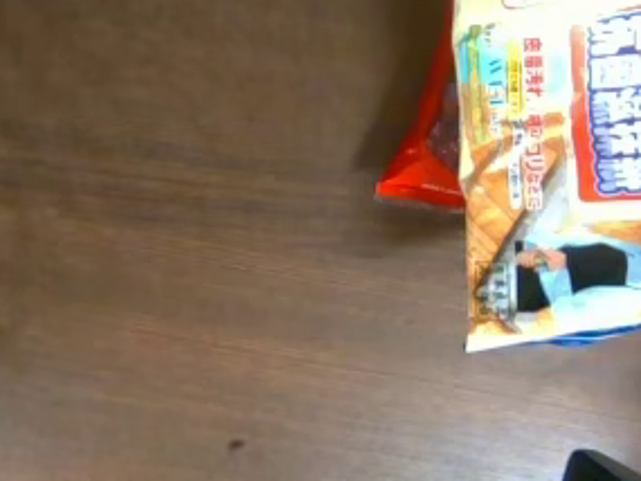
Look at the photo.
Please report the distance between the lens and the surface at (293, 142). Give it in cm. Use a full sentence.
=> The photo places the surface at (293, 142) at a depth of 38.7 cm.
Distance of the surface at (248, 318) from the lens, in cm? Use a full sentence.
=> The surface at (248, 318) is at a depth of 39.6 cm.
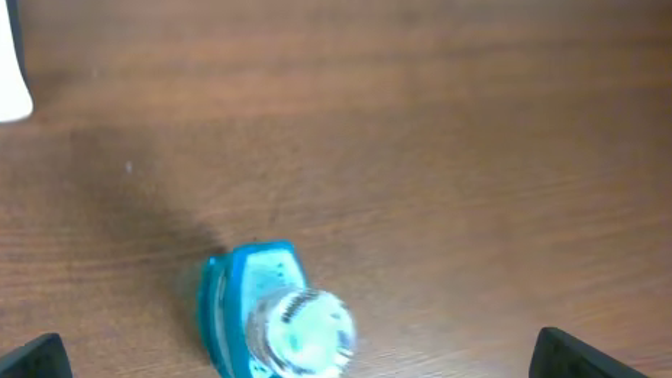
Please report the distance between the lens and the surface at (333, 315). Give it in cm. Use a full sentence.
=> The photo places the surface at (333, 315) at a depth of 16.1 cm.
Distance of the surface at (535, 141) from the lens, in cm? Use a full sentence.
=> The surface at (535, 141) is at a depth of 45.0 cm.
